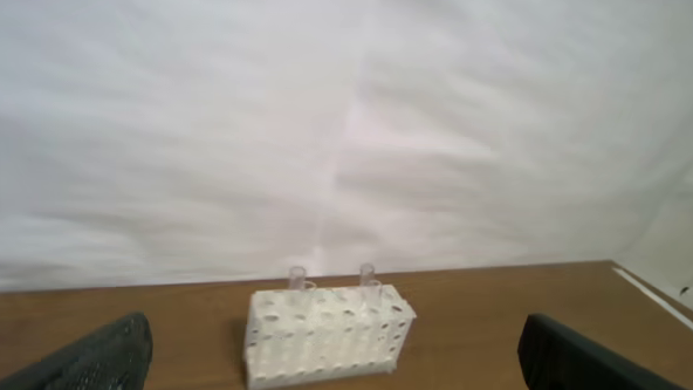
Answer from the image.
Tell me if the spot at column 658, row 364 is farther away than the spot at column 232, row 178. (yes/no)
Yes.
The spot at column 630, row 169 is how far from the camera? Use a full sentence.
The range from the camera to the spot at column 630, row 169 is 78.6 centimetres.
Need the closer of the spot at column 18, row 354 and the spot at column 228, row 309 to the camera. Use a full sentence.
Depth-wise, of the spot at column 18, row 354 and the spot at column 228, row 309, the nearer is the spot at column 18, row 354.
